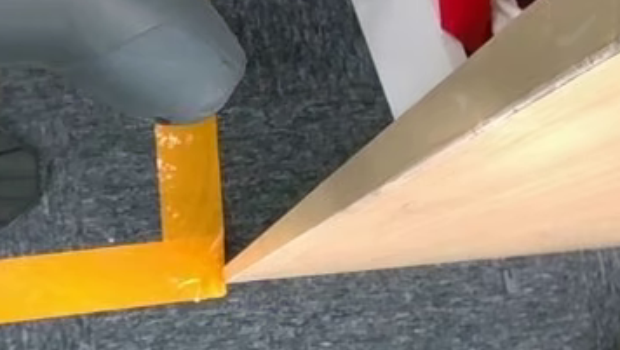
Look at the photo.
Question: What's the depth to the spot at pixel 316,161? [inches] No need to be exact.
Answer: 35 inches

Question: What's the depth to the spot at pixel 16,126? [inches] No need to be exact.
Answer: 32 inches

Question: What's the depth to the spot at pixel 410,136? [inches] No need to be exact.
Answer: 8 inches

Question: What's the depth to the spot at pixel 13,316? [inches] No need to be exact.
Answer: 30 inches

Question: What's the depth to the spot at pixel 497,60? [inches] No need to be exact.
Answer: 6 inches

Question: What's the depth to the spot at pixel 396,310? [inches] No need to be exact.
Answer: 34 inches

